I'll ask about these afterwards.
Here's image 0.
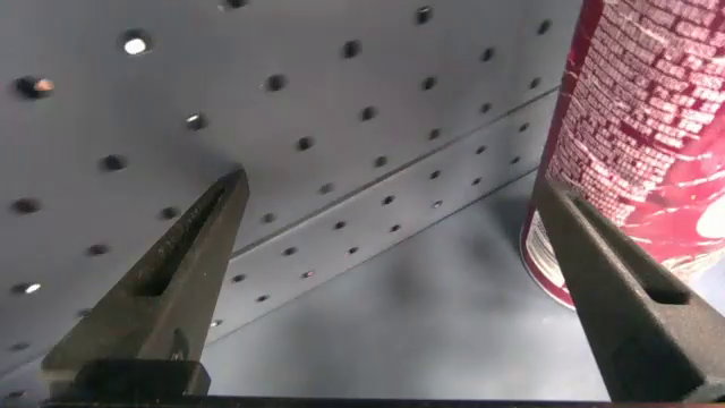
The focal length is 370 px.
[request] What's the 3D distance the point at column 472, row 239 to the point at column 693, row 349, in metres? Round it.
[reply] 0.12
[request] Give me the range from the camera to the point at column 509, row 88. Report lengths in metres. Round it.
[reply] 0.15
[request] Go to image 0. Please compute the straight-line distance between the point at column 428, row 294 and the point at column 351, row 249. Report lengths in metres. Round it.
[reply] 0.04
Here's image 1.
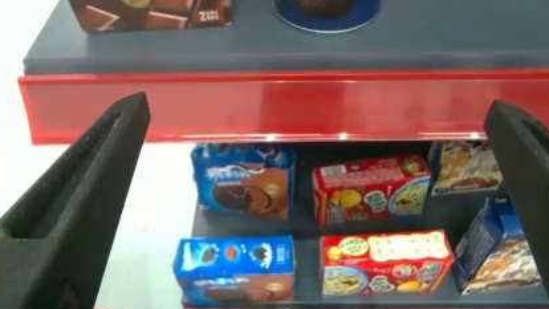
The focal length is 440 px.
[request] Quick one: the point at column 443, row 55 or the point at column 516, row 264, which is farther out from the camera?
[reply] point at column 516, row 264
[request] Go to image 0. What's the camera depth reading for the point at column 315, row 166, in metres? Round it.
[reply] 0.13
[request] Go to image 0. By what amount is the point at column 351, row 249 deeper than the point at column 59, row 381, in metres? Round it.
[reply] 0.12
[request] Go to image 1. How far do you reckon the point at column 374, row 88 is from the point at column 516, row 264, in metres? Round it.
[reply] 0.36
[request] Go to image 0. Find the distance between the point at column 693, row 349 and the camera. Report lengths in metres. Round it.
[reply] 0.07
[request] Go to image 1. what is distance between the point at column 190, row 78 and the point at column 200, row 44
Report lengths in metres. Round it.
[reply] 0.02
